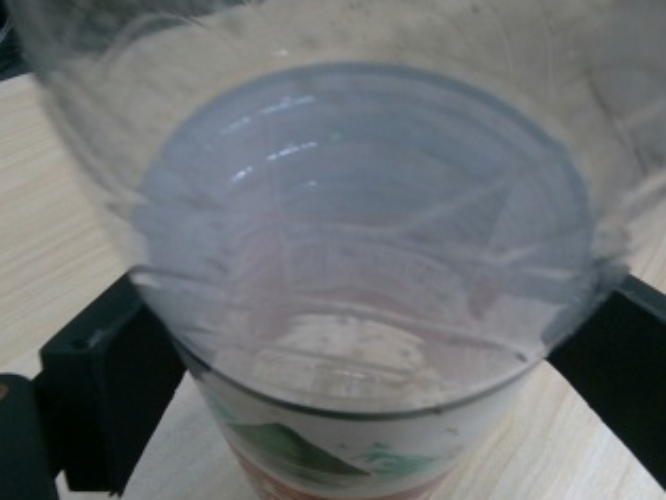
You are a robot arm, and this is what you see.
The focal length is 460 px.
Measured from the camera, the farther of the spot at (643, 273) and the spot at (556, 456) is the spot at (643, 273).
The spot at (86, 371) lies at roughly 6.2 centimetres from the camera.
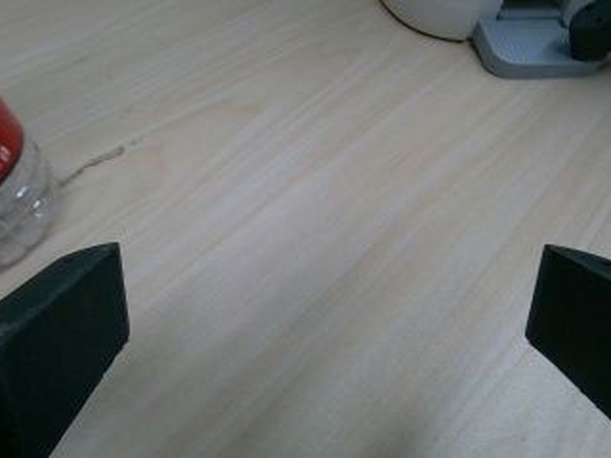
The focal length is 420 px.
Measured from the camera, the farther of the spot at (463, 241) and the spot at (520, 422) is the spot at (463, 241).
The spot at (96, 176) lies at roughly 18.5 centimetres from the camera.
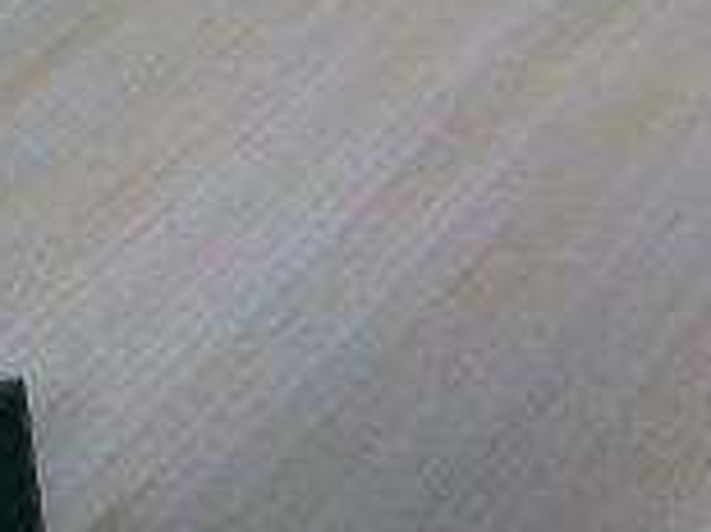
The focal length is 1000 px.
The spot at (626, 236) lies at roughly 11.4 centimetres from the camera.
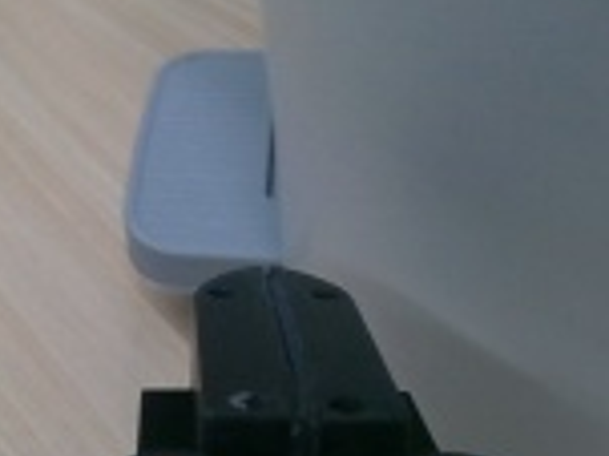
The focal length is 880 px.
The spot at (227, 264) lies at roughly 15.8 centimetres from the camera.
